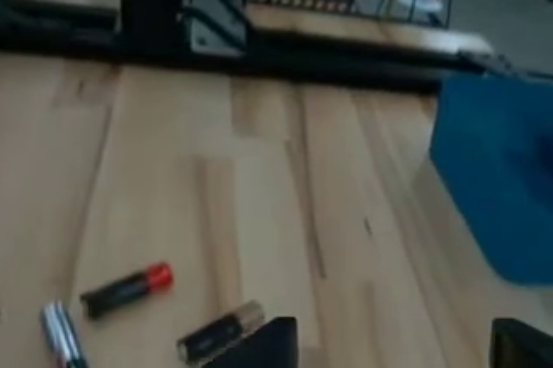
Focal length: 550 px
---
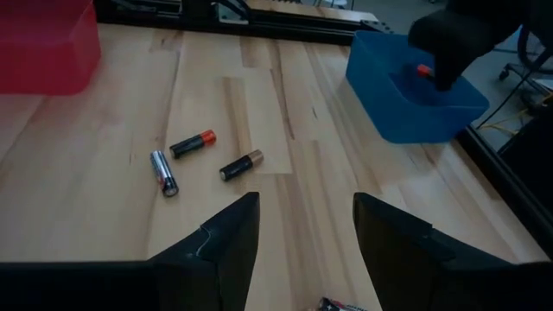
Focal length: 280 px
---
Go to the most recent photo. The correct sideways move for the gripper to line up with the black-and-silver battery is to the left.
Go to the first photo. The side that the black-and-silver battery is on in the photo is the left.
